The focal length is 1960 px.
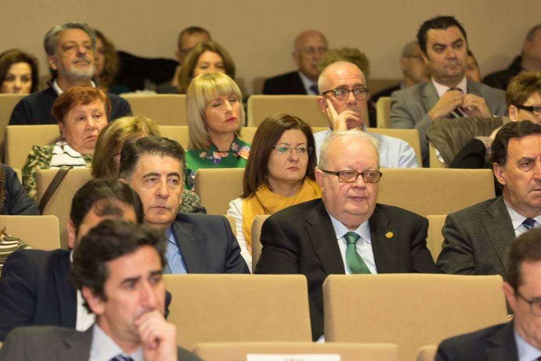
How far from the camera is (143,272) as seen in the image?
15.4 ft

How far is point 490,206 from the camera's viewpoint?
25.2ft

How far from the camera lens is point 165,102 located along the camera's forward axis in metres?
12.2

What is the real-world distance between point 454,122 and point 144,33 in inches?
206

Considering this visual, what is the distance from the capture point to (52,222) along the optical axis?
7.34m

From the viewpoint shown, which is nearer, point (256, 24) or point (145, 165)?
point (145, 165)

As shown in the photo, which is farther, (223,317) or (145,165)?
(145,165)

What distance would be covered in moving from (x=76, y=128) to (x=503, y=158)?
288 centimetres

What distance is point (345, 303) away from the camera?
5.79m

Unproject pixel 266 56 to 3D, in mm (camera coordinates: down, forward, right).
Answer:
(-997, 15747, -34)

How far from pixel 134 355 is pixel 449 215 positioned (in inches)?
114

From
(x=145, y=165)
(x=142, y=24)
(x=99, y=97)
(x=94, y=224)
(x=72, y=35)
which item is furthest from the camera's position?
(x=142, y=24)

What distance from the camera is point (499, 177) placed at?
308 inches

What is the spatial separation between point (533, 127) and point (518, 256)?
287cm

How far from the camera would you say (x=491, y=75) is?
14.9 m

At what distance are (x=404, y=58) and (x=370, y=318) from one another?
9.37 meters

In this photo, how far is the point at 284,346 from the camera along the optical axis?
4.93 metres

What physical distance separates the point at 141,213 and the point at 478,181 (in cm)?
338

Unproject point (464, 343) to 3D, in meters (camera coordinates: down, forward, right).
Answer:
(0.42, 4.99, 0.49)

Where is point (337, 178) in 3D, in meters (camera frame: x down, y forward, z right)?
(-0.01, 7.40, 0.25)

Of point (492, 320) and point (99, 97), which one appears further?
point (99, 97)

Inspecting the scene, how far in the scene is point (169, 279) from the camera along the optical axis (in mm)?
5767

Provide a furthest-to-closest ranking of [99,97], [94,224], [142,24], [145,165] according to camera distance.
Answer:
[142,24] > [99,97] > [145,165] > [94,224]
